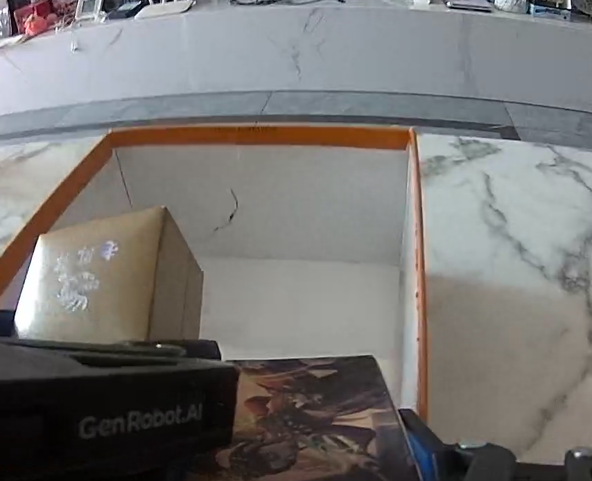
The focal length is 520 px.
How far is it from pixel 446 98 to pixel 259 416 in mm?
1661

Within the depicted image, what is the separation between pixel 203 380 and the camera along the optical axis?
4.10 inches

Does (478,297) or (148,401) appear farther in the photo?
(478,297)

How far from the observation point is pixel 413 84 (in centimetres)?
161.5

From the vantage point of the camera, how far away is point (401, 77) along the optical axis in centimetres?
161.0

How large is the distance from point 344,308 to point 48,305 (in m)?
0.22

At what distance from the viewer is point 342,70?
1628 mm

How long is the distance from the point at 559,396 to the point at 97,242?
10.63 inches

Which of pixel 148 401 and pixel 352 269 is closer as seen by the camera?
pixel 148 401

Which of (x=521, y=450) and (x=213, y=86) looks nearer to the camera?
(x=521, y=450)

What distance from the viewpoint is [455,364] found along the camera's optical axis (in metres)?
0.31

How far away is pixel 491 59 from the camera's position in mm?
1513

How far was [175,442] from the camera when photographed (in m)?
0.09

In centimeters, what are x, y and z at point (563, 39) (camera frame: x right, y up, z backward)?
(84.2, 66.1, -141.4)

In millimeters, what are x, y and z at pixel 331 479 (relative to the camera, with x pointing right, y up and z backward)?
(7, -47, -94)

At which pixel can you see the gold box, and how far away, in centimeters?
[102, 272], 16.5 centimeters

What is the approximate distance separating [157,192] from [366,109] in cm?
128.1

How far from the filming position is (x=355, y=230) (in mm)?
362
